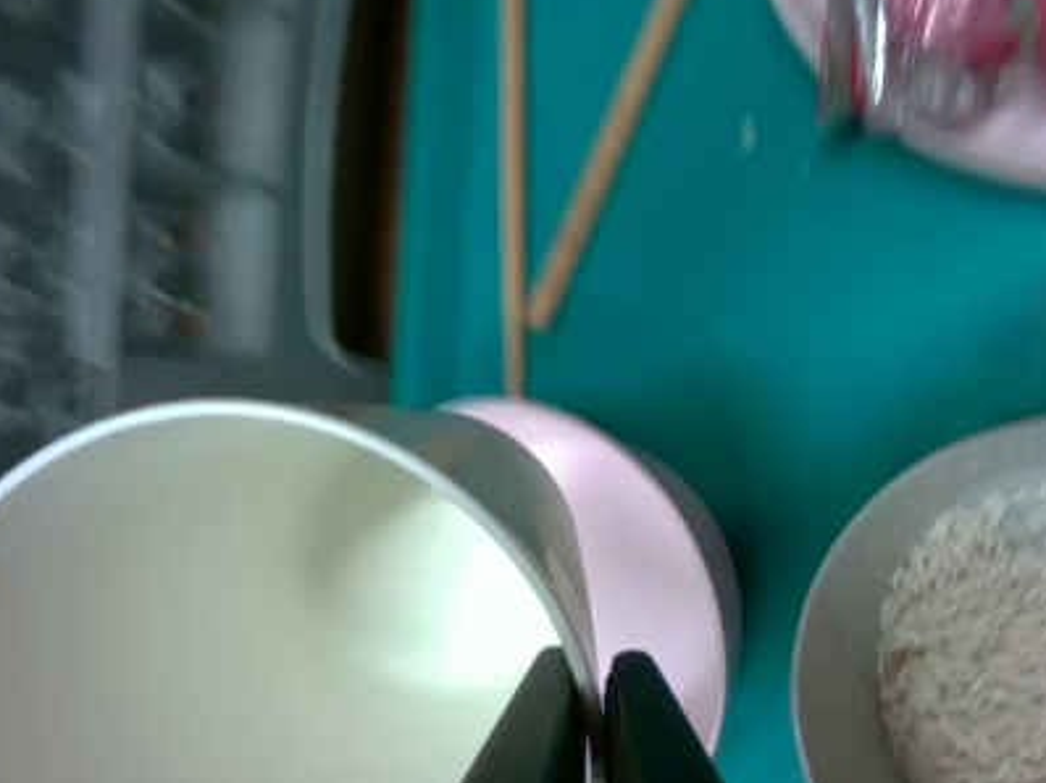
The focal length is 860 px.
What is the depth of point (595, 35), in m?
0.258
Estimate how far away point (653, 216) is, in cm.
25.1
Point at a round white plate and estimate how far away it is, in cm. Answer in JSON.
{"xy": [647, 537], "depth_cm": 20.0}
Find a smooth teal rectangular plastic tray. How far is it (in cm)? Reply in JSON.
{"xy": [842, 306], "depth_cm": 22.5}
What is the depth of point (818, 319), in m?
0.228
